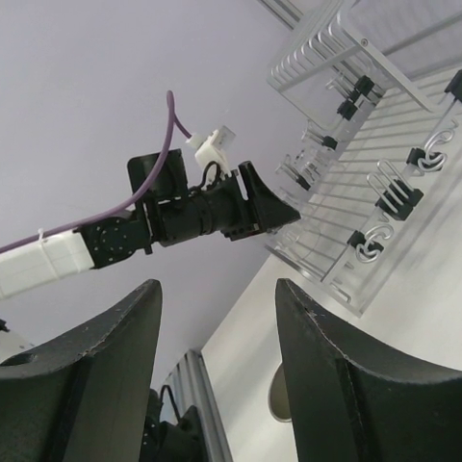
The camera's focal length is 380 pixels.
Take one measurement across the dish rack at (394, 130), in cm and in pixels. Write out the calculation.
Real size ≈ 31.6 cm
Opposite edges: (273, 63), (455, 163)
Apparent size = √((455 - 273)² + (163 - 63)²) = 208 px
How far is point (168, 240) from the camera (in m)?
0.466
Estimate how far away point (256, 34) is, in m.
0.796
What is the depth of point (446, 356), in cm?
33.7
